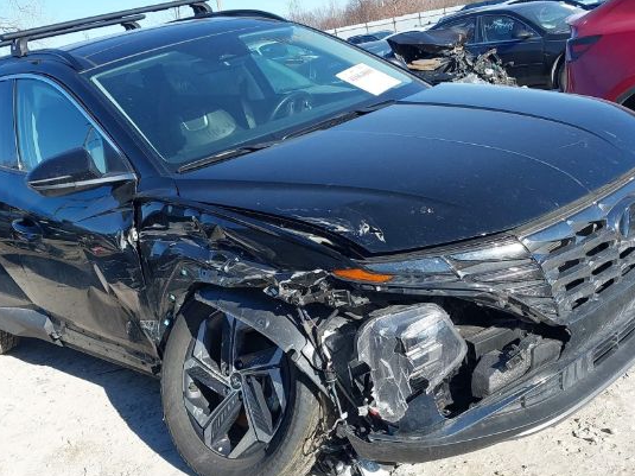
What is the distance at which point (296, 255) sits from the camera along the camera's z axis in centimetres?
265

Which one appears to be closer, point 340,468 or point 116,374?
point 340,468

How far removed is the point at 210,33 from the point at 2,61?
4.14 feet

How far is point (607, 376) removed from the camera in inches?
106

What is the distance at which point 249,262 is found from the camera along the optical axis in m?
2.78

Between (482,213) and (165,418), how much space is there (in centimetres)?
159

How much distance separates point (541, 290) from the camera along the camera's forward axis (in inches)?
98.5

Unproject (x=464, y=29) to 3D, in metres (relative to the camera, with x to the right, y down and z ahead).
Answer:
(2.20, -3.13, 12.48)

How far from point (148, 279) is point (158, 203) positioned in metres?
0.32

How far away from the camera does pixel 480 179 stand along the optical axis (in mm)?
2697

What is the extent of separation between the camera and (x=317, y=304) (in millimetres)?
2675

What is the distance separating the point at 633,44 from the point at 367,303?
399 centimetres

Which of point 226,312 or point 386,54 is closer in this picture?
point 226,312

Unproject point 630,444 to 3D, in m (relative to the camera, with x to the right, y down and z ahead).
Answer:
(1.19, 0.79, 3.11)

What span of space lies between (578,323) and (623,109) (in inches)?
54.1

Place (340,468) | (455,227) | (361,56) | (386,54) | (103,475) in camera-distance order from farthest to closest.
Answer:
1. (386,54)
2. (361,56)
3. (103,475)
4. (340,468)
5. (455,227)

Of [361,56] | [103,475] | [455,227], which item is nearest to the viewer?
[455,227]

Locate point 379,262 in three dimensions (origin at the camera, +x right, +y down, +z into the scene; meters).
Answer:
(0.19, 0.08, 2.50)

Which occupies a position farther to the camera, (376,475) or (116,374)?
(116,374)

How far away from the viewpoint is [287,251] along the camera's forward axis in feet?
8.75

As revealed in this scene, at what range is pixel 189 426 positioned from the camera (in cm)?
324

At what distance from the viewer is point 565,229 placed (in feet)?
8.50

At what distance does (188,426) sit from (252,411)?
0.39 meters
